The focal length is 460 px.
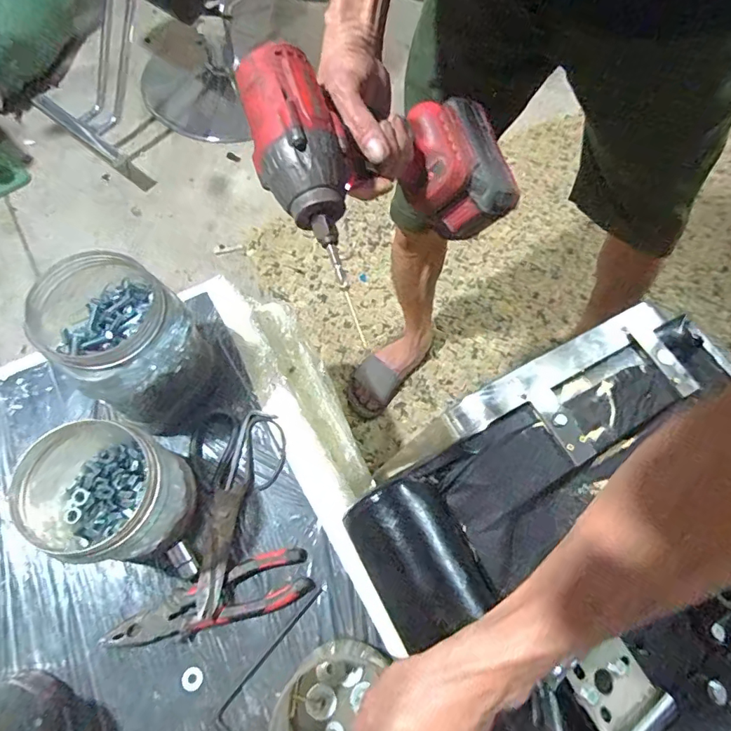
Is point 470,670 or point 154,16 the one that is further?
point 154,16

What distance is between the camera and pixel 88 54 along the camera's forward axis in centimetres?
148.5

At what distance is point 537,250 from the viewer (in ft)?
4.219

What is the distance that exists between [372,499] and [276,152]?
0.310 meters

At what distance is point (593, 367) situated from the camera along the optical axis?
57.3 cm

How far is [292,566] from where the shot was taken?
495 mm

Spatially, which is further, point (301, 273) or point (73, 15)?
point (73, 15)

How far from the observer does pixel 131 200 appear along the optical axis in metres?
1.250

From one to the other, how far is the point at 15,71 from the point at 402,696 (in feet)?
5.577

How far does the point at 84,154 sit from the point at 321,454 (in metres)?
1.319

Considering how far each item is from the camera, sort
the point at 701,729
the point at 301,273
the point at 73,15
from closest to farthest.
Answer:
the point at 701,729 → the point at 301,273 → the point at 73,15

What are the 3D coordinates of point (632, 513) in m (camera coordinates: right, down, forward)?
(0.147, 0.082, 0.255)

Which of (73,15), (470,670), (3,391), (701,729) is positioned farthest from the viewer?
(73,15)

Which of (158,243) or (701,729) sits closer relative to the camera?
(701,729)

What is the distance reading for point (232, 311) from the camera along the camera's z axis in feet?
2.007

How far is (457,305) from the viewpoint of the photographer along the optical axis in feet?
3.859

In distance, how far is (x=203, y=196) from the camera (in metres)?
1.299

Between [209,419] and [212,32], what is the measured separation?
131.4 cm

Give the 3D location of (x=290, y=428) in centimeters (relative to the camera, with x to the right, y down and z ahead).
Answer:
(-9.1, 7.6, 56.2)

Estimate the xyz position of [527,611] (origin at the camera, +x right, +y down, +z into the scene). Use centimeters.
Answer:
(9.3, 14.1, 26.6)

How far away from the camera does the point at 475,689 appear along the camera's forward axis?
0.869 ft

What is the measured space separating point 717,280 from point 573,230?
399 mm

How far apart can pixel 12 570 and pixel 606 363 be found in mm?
713
